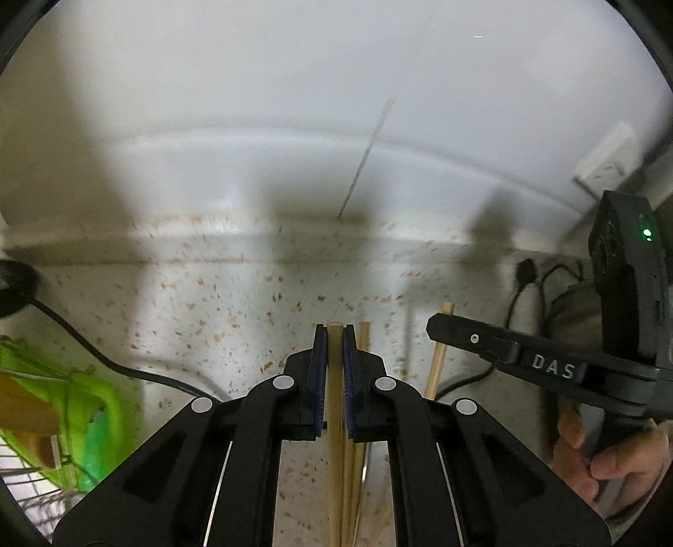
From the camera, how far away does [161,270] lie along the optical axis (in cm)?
20.1

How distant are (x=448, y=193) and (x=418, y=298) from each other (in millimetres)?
111

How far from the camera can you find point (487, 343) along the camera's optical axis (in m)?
0.110

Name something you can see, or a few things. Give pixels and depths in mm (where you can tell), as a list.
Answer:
- green wire rack (84, 421)
- white tiled wall (295, 105): 110 mm
- black cable (104, 359)

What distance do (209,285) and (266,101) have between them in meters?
0.159

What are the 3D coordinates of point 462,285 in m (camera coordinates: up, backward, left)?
(-0.013, -0.273, -0.149)

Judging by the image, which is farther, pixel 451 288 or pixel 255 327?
pixel 451 288

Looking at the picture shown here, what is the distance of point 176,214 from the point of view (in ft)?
0.565

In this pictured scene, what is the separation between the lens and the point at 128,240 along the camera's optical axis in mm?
166

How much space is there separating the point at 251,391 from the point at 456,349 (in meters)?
0.229

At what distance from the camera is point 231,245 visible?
0.199 metres

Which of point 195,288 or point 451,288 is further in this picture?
point 451,288

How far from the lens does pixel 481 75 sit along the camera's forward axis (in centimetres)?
8.9

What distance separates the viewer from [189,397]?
0.167 metres

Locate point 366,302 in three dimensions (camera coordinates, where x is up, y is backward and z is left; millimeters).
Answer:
(-26, -237, -32)

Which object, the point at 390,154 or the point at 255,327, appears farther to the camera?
the point at 255,327

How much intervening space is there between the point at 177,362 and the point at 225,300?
0.069 meters

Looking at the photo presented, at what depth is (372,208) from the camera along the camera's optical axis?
0.201 metres
